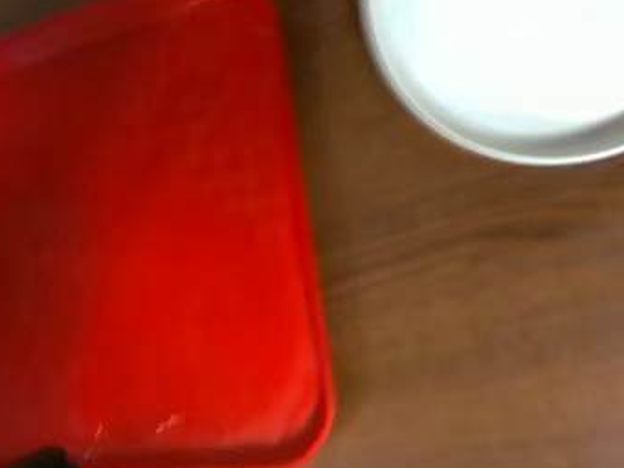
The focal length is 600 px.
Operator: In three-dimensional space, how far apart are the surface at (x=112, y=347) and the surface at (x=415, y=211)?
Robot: 225 mm.
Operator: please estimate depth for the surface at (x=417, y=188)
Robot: 330 mm.
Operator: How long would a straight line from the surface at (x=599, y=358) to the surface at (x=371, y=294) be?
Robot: 125 mm.
